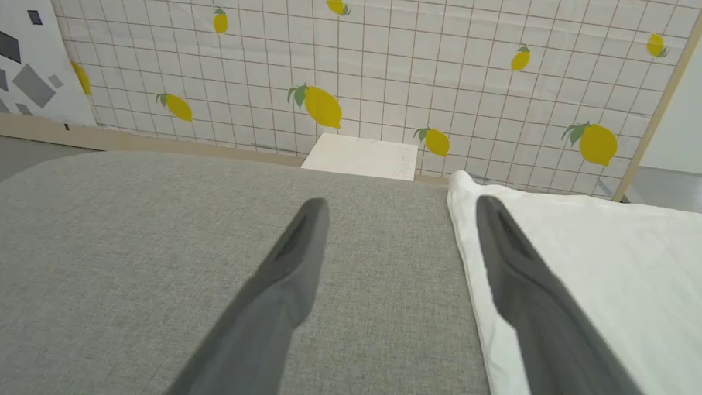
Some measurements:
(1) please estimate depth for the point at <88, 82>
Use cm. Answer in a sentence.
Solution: The z-distance from the camera to the point at <88, 82> is 93.3 cm.
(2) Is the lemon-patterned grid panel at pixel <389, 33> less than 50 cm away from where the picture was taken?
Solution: No
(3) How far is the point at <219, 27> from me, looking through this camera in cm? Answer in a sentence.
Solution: From the viewpoint of this photo, the point at <219, 27> is 78.8 cm away.
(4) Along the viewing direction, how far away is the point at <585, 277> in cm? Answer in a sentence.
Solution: The point at <585, 277> sits 23.9 cm from the camera.
